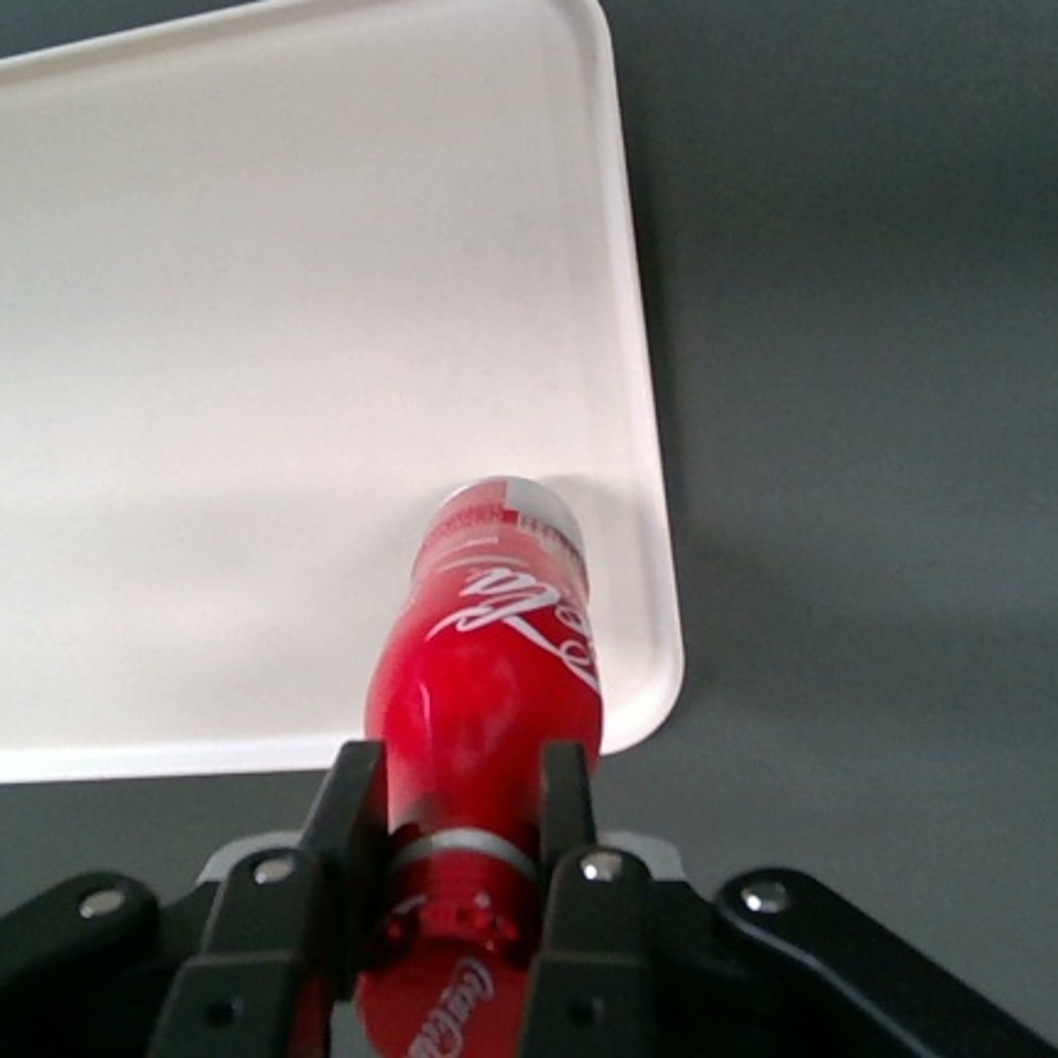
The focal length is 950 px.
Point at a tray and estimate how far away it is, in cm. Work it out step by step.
Pixel: (119, 339)
Edges: (132, 33), (221, 771)
Size in the image = sqrt((221 - 132)**2 + (771 - 33)**2) = 743 px
True size ~ 26.9 cm
Distance from the camera = focal length * true size / size in the image = 950 * 26.9 / 743 = 34.4 cm
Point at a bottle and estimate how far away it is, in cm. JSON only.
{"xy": [484, 676], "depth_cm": 17.7}
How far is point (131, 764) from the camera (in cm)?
36.4
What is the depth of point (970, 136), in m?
0.290
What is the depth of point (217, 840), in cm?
36.5
